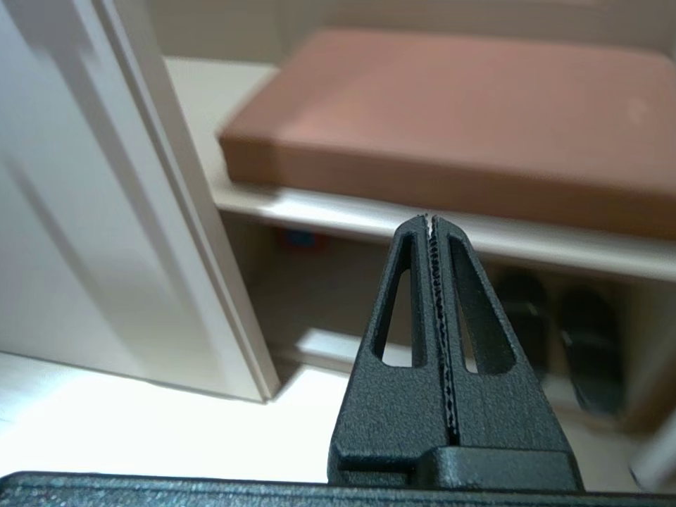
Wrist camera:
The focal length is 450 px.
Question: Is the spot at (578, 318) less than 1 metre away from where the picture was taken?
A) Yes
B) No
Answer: A

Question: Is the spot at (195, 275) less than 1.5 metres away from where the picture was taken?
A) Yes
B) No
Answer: A

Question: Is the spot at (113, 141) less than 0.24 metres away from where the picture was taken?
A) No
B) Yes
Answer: A

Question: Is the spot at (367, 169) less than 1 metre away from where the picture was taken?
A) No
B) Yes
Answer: B

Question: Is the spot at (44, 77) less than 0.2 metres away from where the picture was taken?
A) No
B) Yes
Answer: A

